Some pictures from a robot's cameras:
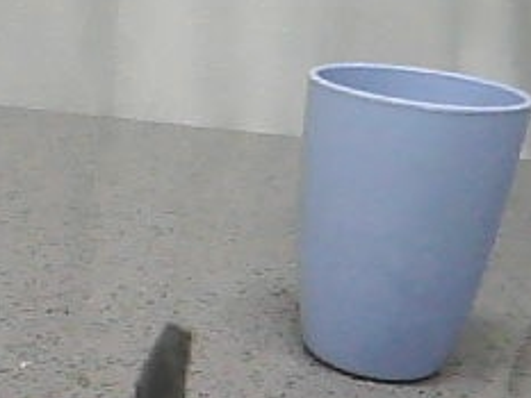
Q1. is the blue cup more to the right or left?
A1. right

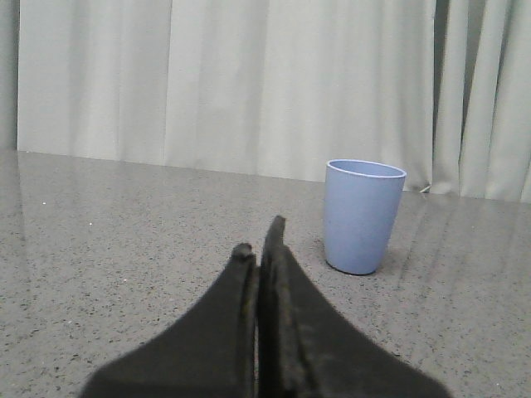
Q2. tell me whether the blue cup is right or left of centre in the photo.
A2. right

